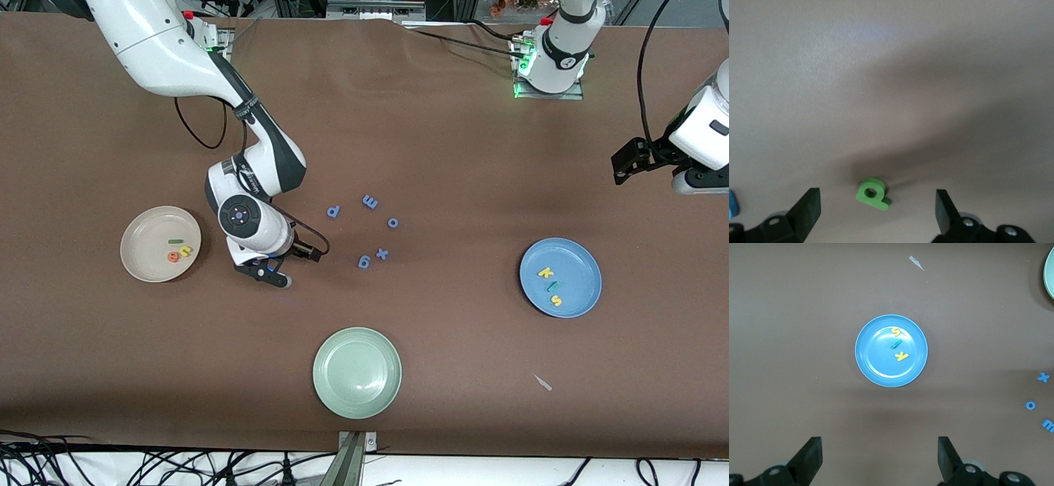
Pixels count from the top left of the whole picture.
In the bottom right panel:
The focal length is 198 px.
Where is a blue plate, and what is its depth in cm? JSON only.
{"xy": [876, 362], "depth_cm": 55.5}
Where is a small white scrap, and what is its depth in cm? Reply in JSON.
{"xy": [917, 262], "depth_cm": 53.1}
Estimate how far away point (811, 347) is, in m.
0.567
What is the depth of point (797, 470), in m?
0.114
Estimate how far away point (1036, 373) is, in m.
0.547
